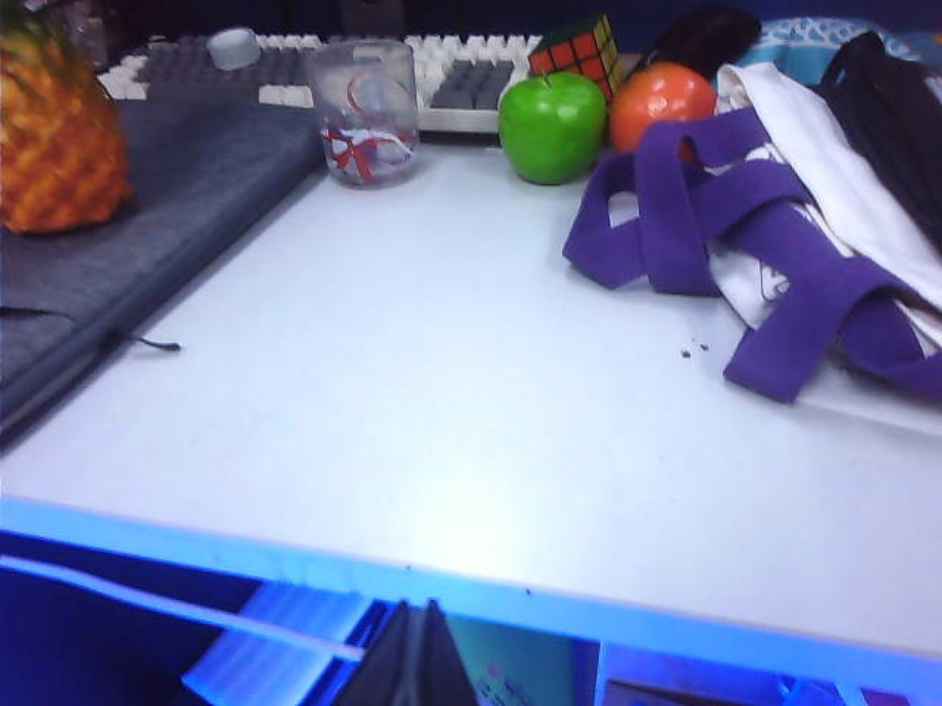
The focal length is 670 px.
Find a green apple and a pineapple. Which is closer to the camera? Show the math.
Green apple: at (551, 116), depth ≈ 47.2 cm
Pineapple: at (64, 153), depth ≈ 40.6 cm
Comparison: 40.6 < 47.2
Closer to the camera: pineapple
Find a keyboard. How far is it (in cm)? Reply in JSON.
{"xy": [462, 74], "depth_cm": 58.6}
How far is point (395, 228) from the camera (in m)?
0.464
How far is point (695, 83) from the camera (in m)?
0.468
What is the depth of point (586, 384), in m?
0.325
